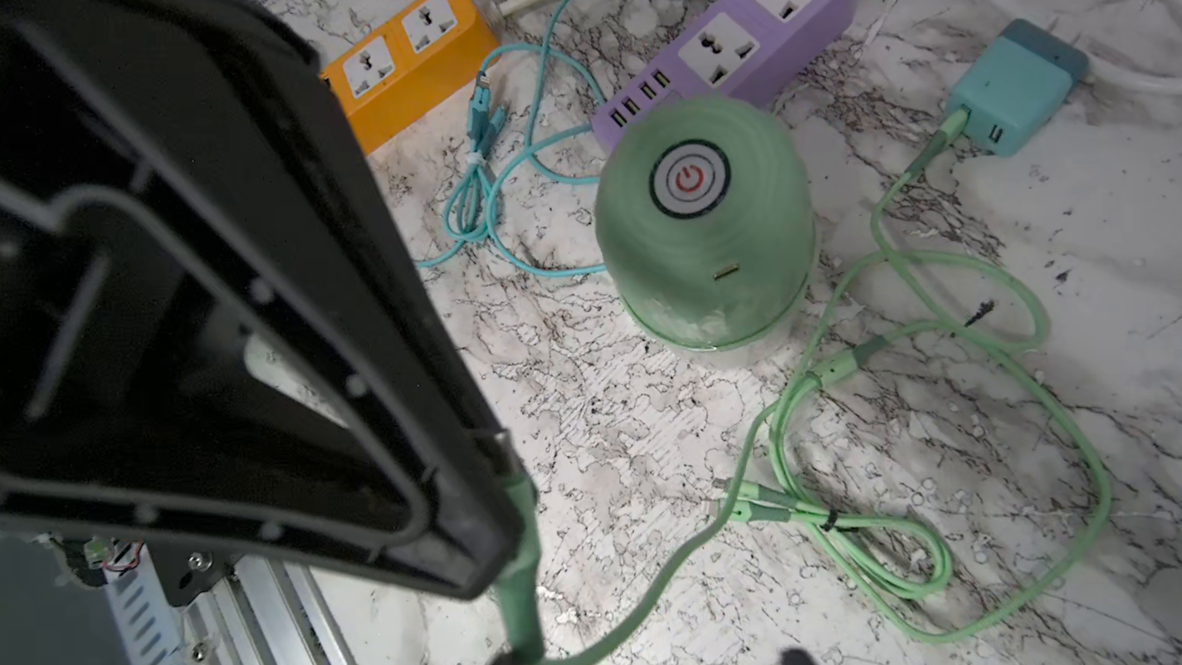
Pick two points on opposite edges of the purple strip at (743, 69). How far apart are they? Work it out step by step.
True span ≈ 6.1 cm
Opposite edges: (696, 18), (773, 102)
Span in the image = √((773 - 696)² + (102 - 18)²) = 114 px
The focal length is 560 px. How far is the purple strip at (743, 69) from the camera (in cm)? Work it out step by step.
Depth = focal length · true span / span in the image = 560 · 6.1 / 114 = 30.0 cm
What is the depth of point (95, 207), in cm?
6.0
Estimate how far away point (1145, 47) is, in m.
0.280
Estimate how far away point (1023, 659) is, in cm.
23.4
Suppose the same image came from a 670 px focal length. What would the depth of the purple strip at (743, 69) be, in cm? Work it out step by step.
Depth = focal length · true span / span in the image = 670 · 6.1 / 114 = 35.9 cm
